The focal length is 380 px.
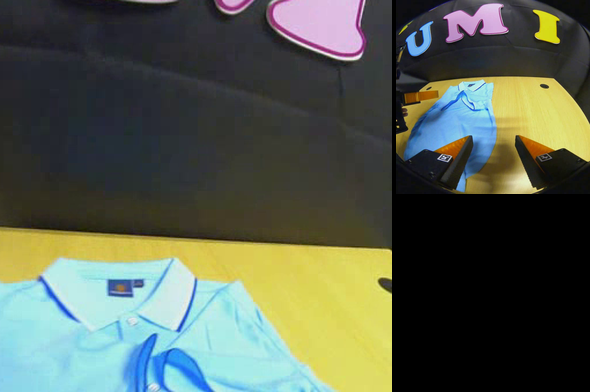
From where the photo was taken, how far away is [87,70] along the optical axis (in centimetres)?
34.0

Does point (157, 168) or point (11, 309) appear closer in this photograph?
point (11, 309)

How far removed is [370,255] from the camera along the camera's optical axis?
0.601m

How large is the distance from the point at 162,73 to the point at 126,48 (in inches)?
1.90

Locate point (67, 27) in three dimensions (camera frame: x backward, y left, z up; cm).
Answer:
(-30.6, 11.6, 18.8)

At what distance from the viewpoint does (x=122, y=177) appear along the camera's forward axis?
1.396 feet

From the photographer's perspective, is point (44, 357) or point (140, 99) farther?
point (140, 99)

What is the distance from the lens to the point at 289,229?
543mm

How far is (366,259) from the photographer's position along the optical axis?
0.574 metres

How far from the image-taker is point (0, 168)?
0.373 metres

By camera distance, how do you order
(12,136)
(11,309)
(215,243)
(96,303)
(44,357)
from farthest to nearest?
(215,243), (12,136), (96,303), (11,309), (44,357)

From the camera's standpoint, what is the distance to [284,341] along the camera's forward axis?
1.075ft

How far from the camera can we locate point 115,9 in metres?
0.310

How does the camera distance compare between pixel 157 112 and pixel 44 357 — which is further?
pixel 157 112

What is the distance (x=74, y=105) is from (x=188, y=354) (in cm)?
29.0

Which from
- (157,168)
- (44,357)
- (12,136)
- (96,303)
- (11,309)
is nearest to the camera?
(44,357)

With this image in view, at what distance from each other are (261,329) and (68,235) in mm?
262

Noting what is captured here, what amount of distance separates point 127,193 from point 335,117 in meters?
0.289

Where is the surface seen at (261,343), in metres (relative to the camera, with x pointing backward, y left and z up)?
(-0.308, -0.063, -0.150)

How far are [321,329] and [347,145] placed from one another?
0.282m

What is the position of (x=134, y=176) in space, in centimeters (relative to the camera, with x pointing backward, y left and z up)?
(-42.7, 7.1, 2.7)

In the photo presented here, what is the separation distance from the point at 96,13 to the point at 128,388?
36.9 cm

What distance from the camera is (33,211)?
0.418 metres
